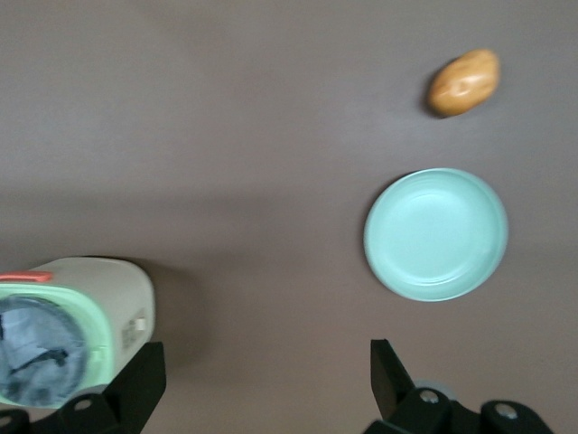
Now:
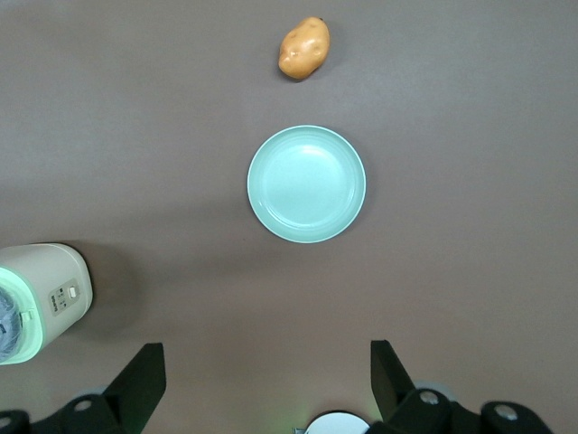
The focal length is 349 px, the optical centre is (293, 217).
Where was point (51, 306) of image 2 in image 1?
[121, 343]
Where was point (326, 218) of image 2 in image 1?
[447, 275]
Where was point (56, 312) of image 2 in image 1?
[125, 349]
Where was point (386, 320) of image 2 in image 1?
[489, 398]
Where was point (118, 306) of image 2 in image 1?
[180, 341]
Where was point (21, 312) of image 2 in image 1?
[91, 349]
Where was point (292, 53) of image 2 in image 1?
[456, 88]
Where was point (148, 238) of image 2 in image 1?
[232, 268]
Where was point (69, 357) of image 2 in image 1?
hidden
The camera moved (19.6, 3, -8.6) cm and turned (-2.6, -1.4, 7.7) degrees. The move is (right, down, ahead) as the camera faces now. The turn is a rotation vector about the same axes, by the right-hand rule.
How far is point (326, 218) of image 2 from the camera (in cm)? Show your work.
Same point in image 1: (447, 275)
Lens distortion: small
With the camera's turn undone = (447, 275) rotated by (2.6, 1.4, -7.7) degrees = (462, 238)
Disparity in x = 462 − 326 = 136 px
Pixels from centre = 462 − 293 = 169 px
Depth = (focal length × move right − pixels from centre × move ahead) ÷ disparity = (349 × 19.6 − 169 × (-8.6)) ÷ 136 = (6840.4 − (-1453.4)) ÷ 136 = 8293.8 ÷ 136 = 61.0 cm
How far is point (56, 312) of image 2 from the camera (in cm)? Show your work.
Same point in image 1: (125, 349)
Lens distortion: small
With the camera's turn undone = (125, 349) rotated by (2.6, 1.4, -7.7) degrees = (156, 350)
Disparity in x = 156 − 56 = 100 px
Pixels from centre = 156 − 293 = -137 px
Depth = (focal length × move right − pixels from centre × move ahead) ÷ disparity = (349 × 19.6 − (-137) × (-8.6)) ÷ 100 = (6840.4 − 1178.2) ÷ 100 = 5662.2 ÷ 100 = 56.6 cm
